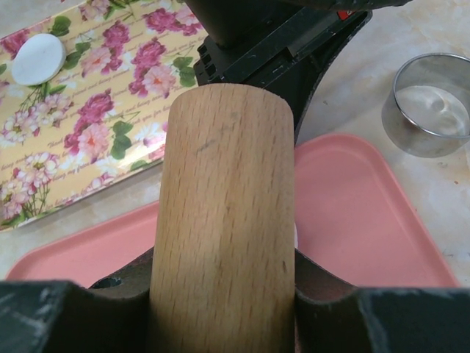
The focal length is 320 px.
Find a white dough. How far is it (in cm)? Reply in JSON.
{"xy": [41, 55], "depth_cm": 32.4}
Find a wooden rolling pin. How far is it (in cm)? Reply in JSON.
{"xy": [220, 296], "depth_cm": 6.8}
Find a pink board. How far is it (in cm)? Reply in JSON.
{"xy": [363, 237], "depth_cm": 22.6}
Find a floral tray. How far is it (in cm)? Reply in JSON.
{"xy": [67, 134], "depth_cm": 29.1}
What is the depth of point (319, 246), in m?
0.228
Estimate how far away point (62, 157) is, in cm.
28.4
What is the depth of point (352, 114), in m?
0.261
